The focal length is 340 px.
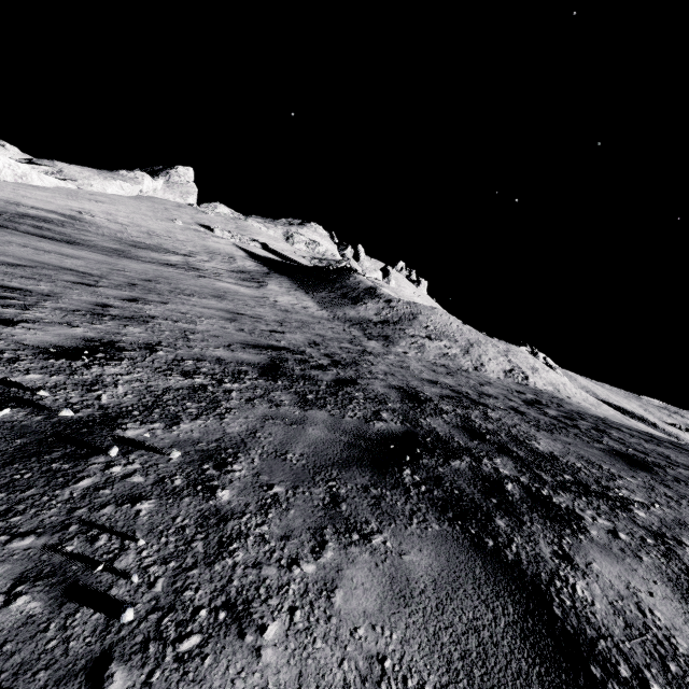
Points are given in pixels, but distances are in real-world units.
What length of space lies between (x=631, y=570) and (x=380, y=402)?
2.84m

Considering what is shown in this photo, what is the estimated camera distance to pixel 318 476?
212cm

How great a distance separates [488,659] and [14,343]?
3993 mm

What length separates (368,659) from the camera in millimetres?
1052

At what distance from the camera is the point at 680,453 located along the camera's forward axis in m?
7.15

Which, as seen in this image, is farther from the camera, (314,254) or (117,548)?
(314,254)

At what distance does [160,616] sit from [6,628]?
1.22 ft

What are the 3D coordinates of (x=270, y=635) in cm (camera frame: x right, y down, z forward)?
(-23, 89, 105)

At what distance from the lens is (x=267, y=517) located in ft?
5.30

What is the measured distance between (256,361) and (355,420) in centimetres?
224

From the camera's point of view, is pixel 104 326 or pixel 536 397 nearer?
pixel 104 326

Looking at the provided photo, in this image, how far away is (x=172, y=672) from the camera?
35.4 inches

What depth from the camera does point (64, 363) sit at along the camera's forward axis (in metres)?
2.94

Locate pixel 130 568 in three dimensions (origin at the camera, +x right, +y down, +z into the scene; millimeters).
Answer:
(-731, 768, 1179)

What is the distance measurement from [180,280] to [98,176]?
3059 cm

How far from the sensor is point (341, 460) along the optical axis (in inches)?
95.4

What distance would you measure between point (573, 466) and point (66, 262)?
11.6 metres

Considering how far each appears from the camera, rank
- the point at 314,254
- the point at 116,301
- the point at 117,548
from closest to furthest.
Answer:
the point at 117,548 → the point at 116,301 → the point at 314,254

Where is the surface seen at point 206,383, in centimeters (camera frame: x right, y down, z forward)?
(-141, 40, 351)

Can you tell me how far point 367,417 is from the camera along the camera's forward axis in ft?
11.9

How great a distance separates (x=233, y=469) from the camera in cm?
197

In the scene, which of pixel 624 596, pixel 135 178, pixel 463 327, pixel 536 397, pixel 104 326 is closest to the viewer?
pixel 624 596

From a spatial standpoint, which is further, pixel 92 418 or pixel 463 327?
pixel 463 327
